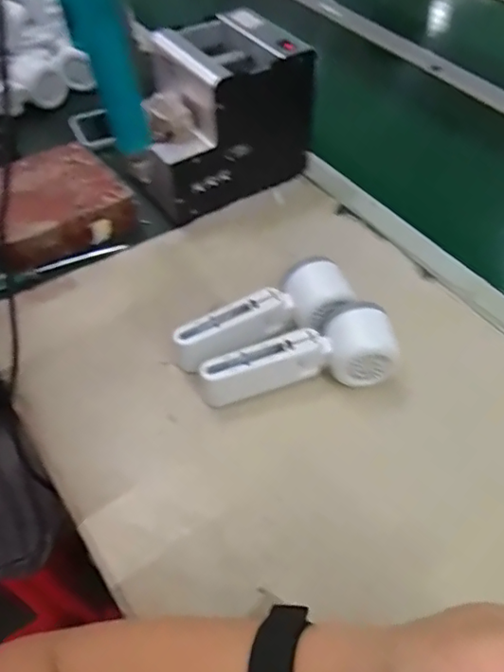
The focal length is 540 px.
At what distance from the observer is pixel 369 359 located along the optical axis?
1.457ft

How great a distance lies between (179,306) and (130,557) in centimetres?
25.3

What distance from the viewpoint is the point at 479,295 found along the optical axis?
53.8cm

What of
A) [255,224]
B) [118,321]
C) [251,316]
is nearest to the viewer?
[251,316]

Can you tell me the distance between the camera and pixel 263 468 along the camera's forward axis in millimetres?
419

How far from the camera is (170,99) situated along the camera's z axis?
58.7 centimetres

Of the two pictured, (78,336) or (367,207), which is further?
(367,207)

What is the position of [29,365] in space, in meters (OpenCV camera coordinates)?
(-0.191, 0.026, 0.468)

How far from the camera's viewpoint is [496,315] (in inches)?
20.44

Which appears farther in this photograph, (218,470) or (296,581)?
(218,470)

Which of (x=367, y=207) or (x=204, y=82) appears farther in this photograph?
(x=367, y=207)

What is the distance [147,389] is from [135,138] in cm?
22.8

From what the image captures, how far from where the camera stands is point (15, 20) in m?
0.783

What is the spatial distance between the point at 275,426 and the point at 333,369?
0.232ft

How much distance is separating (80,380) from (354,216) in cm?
34.7

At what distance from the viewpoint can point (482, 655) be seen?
22.2 cm

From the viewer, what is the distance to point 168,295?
55.2 centimetres

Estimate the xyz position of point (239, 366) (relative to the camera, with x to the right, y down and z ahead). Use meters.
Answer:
(-0.010, 0.025, 0.441)

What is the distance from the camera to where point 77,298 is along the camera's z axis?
21.27 inches

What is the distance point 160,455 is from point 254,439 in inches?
3.00

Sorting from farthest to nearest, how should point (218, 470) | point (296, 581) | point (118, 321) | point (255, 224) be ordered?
1. point (255, 224)
2. point (118, 321)
3. point (218, 470)
4. point (296, 581)

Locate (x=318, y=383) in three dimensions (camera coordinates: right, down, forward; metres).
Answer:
(0.058, 0.042, 0.468)

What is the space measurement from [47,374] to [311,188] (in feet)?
1.192
